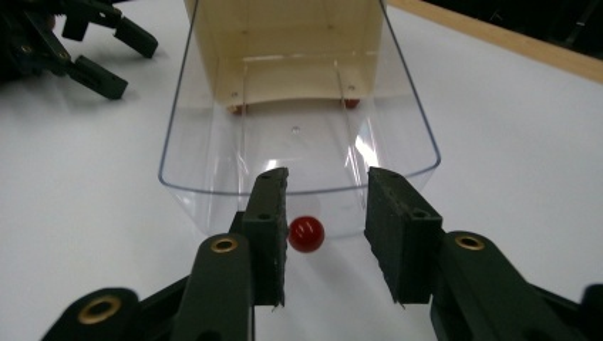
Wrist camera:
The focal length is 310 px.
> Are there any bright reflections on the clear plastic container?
Yes, bright glare shows on the clear plastic.
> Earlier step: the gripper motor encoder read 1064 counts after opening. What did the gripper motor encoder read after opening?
1064 counts
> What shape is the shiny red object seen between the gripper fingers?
Round, like a ball
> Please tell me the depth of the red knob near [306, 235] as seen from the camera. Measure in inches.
About 4.7in.
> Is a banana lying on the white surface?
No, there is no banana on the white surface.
